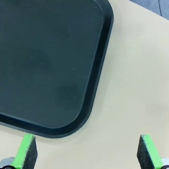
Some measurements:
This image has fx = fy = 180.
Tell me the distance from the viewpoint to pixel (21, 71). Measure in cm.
Around 27.7 centimetres.

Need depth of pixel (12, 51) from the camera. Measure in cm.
Around 27.6 centimetres.

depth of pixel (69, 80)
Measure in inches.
Around 11.4 inches.

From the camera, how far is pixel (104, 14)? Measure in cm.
Around 31.1 centimetres.

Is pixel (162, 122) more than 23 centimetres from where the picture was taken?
Yes.

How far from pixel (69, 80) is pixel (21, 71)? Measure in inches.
Around 3.1 inches.

